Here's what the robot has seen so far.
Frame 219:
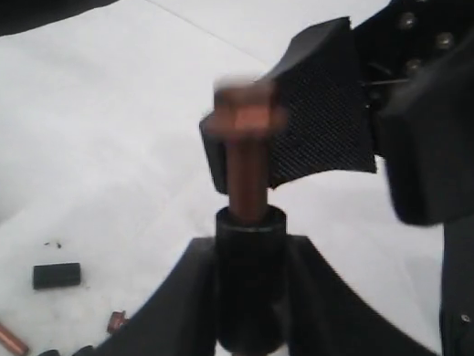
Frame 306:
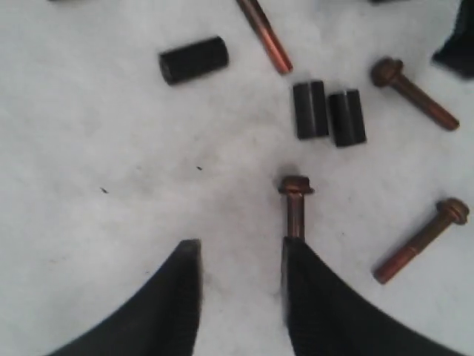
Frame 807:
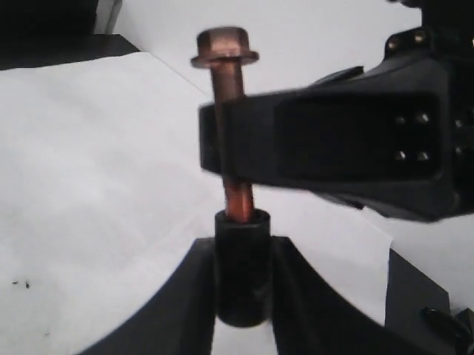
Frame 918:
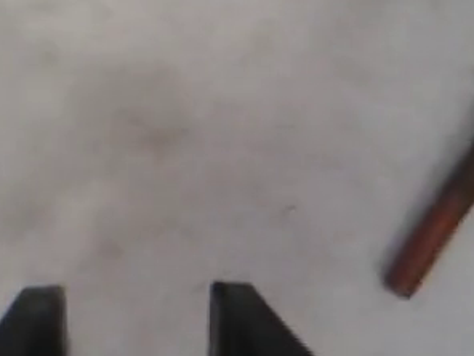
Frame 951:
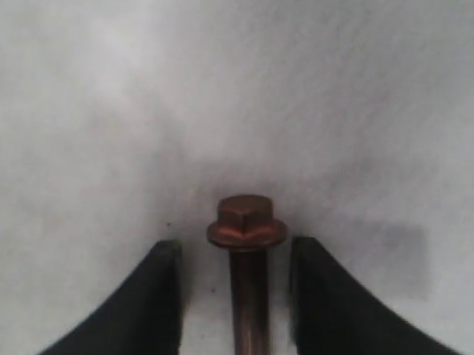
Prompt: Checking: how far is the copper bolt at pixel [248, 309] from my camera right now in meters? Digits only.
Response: 0.113

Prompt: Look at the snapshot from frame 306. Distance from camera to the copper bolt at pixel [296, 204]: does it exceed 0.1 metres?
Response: yes

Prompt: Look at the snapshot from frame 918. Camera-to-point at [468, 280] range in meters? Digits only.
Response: 0.252

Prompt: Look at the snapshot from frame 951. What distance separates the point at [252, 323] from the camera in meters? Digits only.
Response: 0.114

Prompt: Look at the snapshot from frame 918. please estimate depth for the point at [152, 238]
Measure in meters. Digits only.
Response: 0.219

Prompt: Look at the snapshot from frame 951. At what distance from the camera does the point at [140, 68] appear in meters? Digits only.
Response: 0.108

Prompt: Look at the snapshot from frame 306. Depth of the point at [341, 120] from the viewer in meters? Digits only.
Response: 0.212

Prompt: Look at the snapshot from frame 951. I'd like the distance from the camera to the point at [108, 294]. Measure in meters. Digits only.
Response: 0.117

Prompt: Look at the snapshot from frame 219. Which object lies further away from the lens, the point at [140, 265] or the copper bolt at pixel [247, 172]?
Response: point at [140, 265]

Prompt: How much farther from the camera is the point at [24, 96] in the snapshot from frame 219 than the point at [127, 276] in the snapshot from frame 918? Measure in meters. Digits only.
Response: 0.273

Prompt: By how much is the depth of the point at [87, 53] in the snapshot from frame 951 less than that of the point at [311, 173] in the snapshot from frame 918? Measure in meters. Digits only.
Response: 0.130

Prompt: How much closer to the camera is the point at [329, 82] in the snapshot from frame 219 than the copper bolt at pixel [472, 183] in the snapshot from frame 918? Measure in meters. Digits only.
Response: 0.087

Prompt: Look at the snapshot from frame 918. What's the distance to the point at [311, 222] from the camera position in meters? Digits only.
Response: 0.236

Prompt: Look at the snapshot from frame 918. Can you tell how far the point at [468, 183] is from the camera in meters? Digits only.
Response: 0.249

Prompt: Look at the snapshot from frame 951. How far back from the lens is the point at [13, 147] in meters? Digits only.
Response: 0.110

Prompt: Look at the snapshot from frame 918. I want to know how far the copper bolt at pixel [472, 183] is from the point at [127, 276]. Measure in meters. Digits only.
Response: 0.108

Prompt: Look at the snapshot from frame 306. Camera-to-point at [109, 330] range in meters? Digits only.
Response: 0.069

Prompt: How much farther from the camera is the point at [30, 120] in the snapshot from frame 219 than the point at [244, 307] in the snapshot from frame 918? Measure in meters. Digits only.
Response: 0.362

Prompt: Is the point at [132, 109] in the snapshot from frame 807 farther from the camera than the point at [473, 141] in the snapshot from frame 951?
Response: yes

